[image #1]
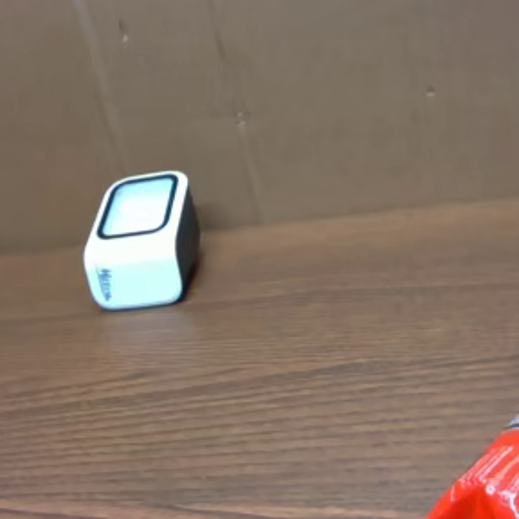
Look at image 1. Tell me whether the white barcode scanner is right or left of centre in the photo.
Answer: Left
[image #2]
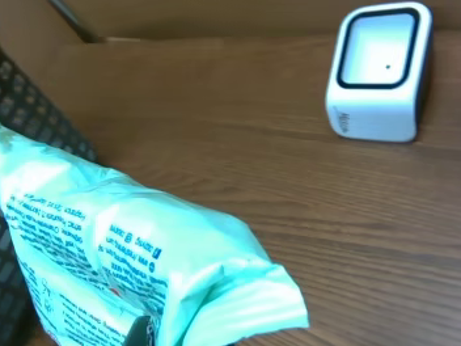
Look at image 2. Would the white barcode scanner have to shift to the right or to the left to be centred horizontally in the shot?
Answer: Left
